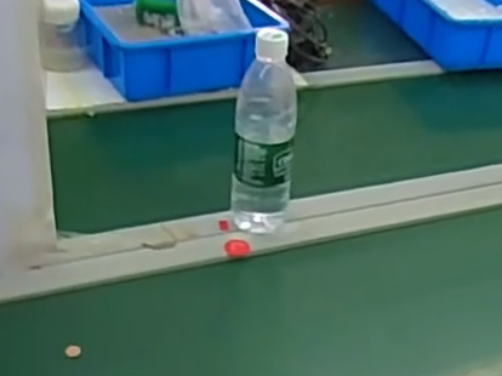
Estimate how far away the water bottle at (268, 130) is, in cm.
89.3
